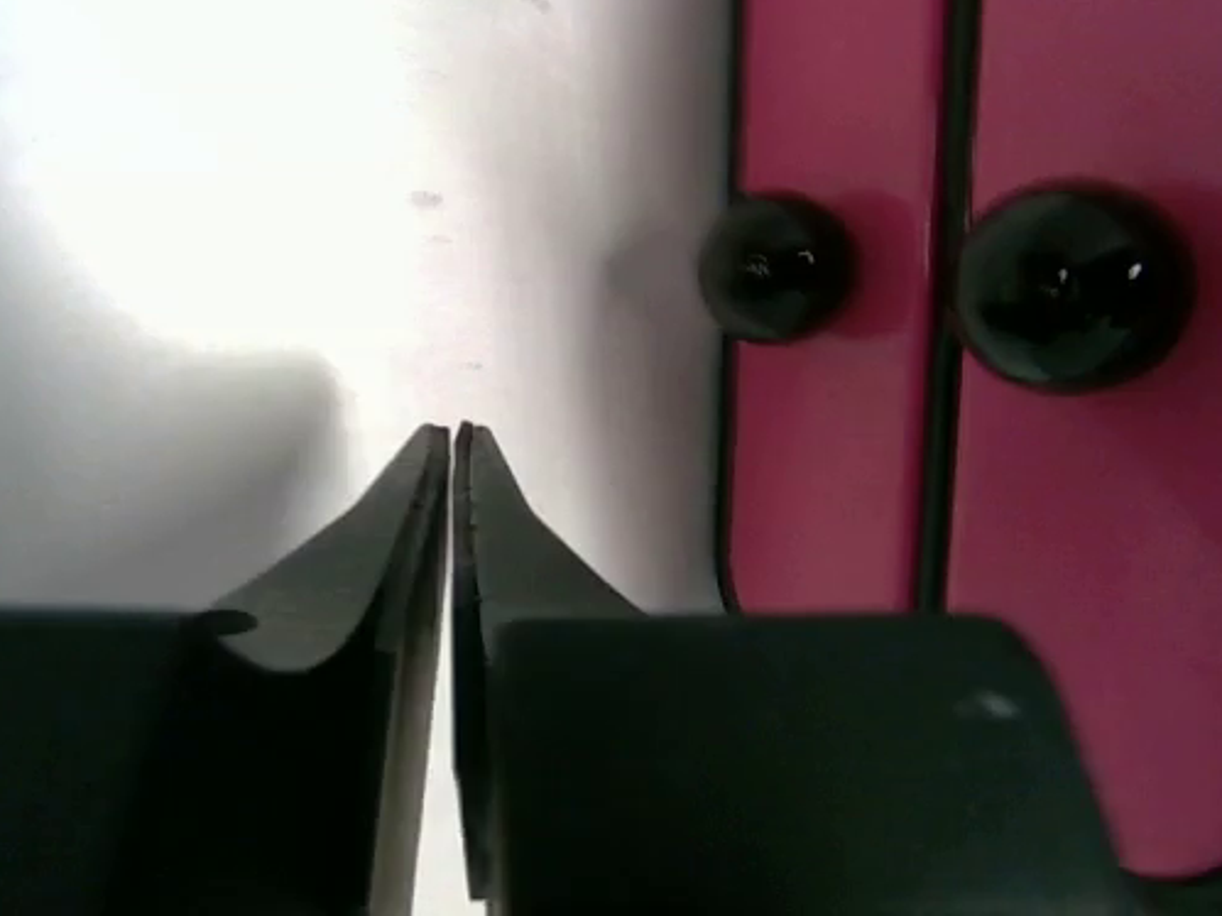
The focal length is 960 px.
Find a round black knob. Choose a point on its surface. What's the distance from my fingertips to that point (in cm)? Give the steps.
Where the fingertips would meet: pixel (452, 450), depth ≈ 14.9 cm
Round black knob: pixel (1076, 273), depth ≈ 12.8 cm
Forward = object depth - fingertip depth = 12.8 - 14.9 = -2.1 cm
Right of the fingertips ≈ 8.5 cm
Down from the fingertips ≈ -2.6 cm
Straight-line distance = sqrt(forward^2 + right^2 + down^2) = sqrt((-2.1)^2 + 8.5^2 + (-2.6)^2) = 9.1 cm
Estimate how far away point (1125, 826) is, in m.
0.137
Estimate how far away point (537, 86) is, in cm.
20.1
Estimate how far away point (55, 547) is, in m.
0.168
